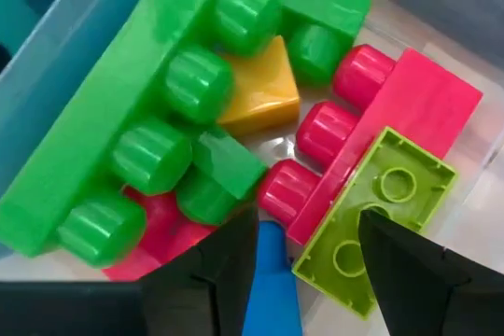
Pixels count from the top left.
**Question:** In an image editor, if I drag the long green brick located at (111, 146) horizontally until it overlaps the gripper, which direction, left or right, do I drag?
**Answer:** right

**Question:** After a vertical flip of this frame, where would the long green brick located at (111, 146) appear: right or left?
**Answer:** left

